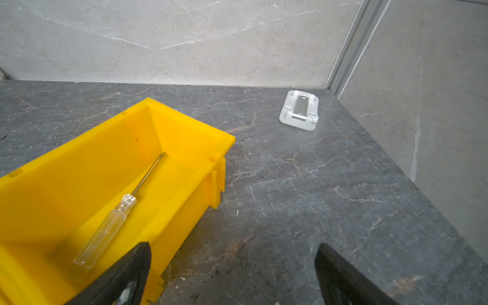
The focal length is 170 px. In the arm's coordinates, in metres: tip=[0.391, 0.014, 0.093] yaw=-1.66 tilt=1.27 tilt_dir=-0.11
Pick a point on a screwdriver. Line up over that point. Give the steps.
Screwdriver: pixel (89, 255)
Where the gripper would land: (233, 285)
Error right in the picture: about -0.131 m
Error up in the picture: about 0.016 m
Picture right, in the arm's axes = (cos(yaw), sin(yaw)) = (cos(-1.66), sin(-1.66)) = (-0.089, -0.996)
Picture up, in the arm's axes = (-sin(yaw), cos(yaw)) = (0.996, -0.089)
Move = error right * picture right + error up * picture up = -0.131 * (-0.089, -0.996) + 0.016 * (0.996, -0.089) = (0.028, 0.129) m
Target = tip + move = (0.391, 0.014) + (0.028, 0.129) = (0.419, 0.143) m
Distance to move = sqrt(0.028^2 + 0.129^2) = 0.132 m
Lined up already (within 0.02 m)? 0.132 >= 0.02, so no
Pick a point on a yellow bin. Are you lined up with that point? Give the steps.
Yellow bin: pixel (61, 193)
Where the gripper would land: (233, 285)
Error right in the picture: about -0.154 m
Error up in the picture: about 0.049 m
Picture right, in the arm's axes = (cos(yaw), sin(yaw)) = (cos(-1.66), sin(-1.66)) = (-0.089, -0.996)
Picture up, in the arm's axes = (-sin(yaw), cos(yaw)) = (0.996, -0.089)
Move = error right * picture right + error up * picture up = -0.154 * (-0.089, -0.996) + 0.049 * (0.996, -0.089) = (0.063, 0.149) m
Target = tip + move = (0.391, 0.014) + (0.063, 0.149) = (0.454, 0.163) m
Distance to move = sqrt(0.063^2 + 0.149^2) = 0.162 m
Lined up (within 0.02 m)? 0.162 >= 0.02, so no
